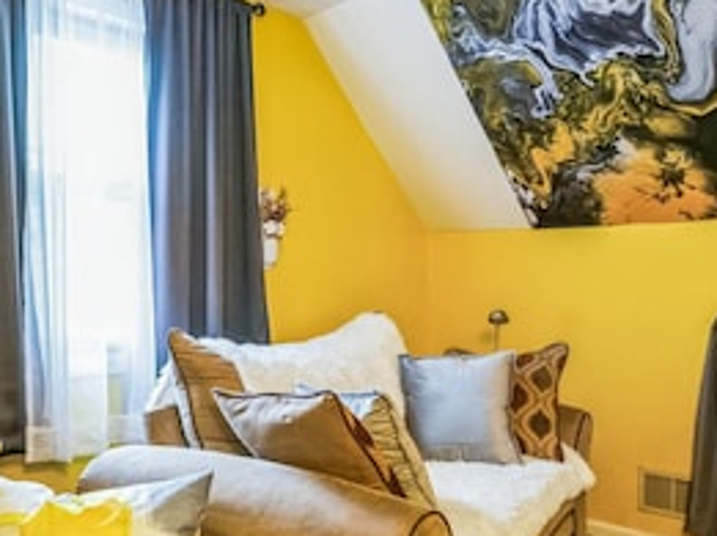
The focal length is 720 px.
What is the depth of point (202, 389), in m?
2.072
